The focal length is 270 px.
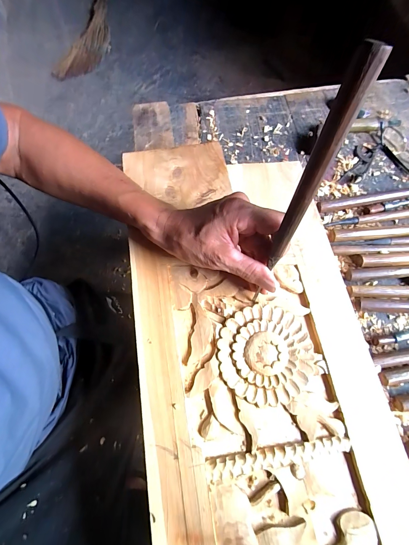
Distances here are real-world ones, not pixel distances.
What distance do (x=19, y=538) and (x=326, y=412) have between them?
385mm

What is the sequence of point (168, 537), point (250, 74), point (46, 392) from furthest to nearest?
1. point (250, 74)
2. point (46, 392)
3. point (168, 537)

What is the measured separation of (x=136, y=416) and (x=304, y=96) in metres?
0.673

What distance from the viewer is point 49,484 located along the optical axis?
353 mm

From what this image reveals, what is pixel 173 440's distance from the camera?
0.870 ft

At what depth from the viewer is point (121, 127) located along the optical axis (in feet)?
3.604

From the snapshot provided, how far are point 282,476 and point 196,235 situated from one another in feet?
0.818

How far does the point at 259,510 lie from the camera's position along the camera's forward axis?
24.9cm

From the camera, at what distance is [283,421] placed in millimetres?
278

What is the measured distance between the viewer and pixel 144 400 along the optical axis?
281mm

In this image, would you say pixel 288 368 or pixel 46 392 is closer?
pixel 288 368

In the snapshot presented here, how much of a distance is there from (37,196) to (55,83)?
0.666m

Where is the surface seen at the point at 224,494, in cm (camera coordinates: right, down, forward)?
(1.9, 21.0, 25.1)

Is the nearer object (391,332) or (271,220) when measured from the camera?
(271,220)

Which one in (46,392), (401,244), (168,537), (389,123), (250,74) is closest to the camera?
(168,537)

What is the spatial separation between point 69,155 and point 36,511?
0.442 meters

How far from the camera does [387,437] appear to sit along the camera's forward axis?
28.2 cm

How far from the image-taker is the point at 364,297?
36.7 cm

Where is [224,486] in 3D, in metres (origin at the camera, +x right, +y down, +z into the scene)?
(0.019, 0.204, 0.253)

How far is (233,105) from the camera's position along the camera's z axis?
517 mm

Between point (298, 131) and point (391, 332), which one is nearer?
point (391, 332)

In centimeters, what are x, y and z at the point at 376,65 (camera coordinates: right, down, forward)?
(9.3, -11.1, 14.3)

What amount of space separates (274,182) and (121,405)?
0.433m
